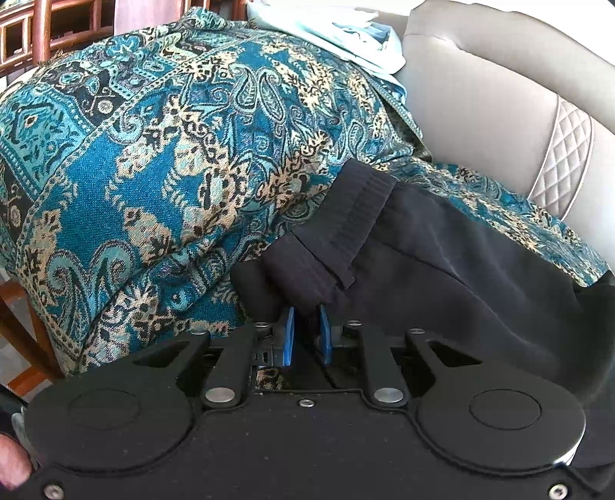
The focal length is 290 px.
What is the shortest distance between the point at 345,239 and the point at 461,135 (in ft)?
1.302

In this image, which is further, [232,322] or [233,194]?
[233,194]

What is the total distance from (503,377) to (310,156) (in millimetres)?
279

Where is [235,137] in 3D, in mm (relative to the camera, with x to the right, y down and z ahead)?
(-63, -91, 228)

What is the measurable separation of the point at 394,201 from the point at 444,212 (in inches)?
1.87

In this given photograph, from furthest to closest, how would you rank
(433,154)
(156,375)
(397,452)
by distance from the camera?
(433,154) → (156,375) → (397,452)

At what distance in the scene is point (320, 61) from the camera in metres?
0.363

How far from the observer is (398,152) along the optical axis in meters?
0.437

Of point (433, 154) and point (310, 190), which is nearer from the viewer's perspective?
point (310, 190)

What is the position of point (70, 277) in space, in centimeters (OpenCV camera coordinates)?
(-15.1, 2.1, 13.4)

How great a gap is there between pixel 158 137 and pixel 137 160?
0.085ft

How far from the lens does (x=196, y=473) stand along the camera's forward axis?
0.035 meters

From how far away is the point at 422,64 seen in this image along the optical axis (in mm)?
446

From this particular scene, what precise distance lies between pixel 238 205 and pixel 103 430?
0.643 feet

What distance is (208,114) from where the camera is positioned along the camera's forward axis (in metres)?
0.216

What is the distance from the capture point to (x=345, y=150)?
33.9 cm

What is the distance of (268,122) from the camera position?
25.8cm

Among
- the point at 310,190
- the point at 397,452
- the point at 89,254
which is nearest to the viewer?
the point at 397,452

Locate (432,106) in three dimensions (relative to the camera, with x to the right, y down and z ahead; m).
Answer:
(0.228, -0.254, 0.450)

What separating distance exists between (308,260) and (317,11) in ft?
2.045

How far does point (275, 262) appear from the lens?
0.164 meters

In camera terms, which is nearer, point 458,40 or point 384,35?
point 458,40

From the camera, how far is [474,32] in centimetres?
37.5
